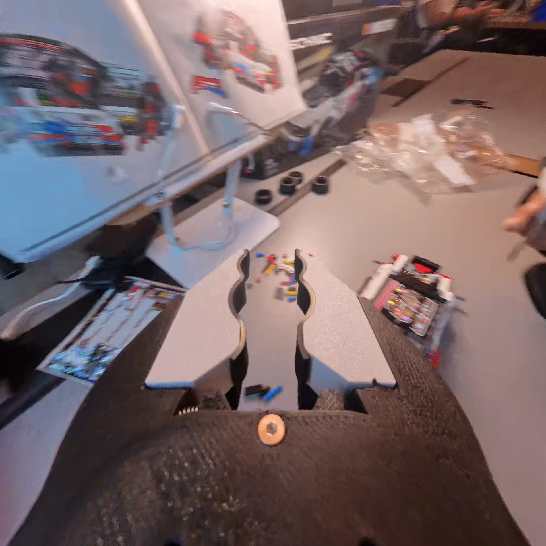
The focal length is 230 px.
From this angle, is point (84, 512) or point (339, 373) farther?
point (339, 373)

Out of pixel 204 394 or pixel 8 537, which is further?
pixel 8 537

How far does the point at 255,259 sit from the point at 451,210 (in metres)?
0.418

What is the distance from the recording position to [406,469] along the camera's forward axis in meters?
0.045

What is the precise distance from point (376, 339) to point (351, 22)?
0.657 metres

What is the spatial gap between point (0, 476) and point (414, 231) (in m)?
0.658

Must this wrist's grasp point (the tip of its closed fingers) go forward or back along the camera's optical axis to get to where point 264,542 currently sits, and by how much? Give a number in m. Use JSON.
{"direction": "back", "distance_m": 0.116}

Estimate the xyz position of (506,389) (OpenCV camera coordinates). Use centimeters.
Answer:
(27.4, 13.7, 26.9)

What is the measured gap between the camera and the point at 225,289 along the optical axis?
0.098 m

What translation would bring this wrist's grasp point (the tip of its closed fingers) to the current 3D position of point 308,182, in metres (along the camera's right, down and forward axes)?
(0.086, -0.206, 0.408)

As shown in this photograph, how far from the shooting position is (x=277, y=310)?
1.135ft

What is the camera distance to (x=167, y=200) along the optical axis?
0.888 feet

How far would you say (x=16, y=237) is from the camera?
21.2cm

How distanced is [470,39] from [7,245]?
3.316m

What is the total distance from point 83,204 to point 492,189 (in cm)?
74.3

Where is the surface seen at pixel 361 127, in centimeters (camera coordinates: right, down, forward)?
(25.5, -41.9, 66.0)

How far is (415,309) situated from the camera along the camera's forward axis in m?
0.260

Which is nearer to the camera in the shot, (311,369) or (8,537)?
(311,369)

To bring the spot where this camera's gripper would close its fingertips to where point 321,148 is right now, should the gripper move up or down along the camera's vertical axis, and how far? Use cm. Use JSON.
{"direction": "up", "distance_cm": 32.3}

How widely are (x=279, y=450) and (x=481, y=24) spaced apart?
129.99 inches

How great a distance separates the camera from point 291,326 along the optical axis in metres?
0.329

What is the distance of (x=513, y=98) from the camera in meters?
0.769

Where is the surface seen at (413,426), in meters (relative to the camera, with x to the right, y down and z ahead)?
(0.033, 0.036, 0.054)

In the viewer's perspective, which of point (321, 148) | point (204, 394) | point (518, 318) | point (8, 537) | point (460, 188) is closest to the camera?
point (204, 394)

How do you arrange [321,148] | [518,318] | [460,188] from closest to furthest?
[518,318]
[460,188]
[321,148]

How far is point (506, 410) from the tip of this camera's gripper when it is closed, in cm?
32.7

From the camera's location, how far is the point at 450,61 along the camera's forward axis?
43.55 inches
